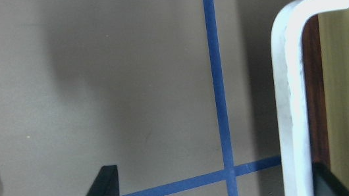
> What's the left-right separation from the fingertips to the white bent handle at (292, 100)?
My estimate is 3.2 cm to the right.
